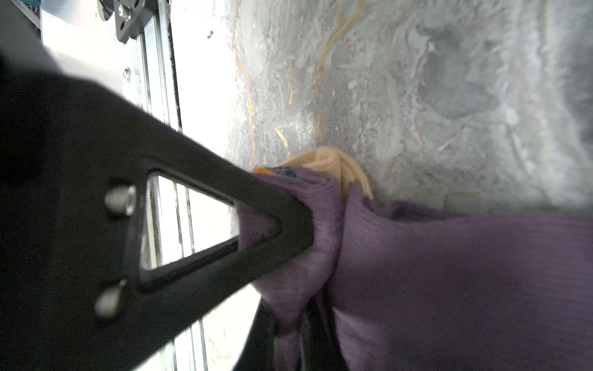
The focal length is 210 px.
Find which of the surface at (430, 43) and the surface at (196, 109) lies farther from the camera. the surface at (196, 109)
Need the farther of the surface at (398, 43) and the surface at (195, 31) from the camera. the surface at (195, 31)
Need depth of the surface at (492, 215) from the camera. 2.6 inches
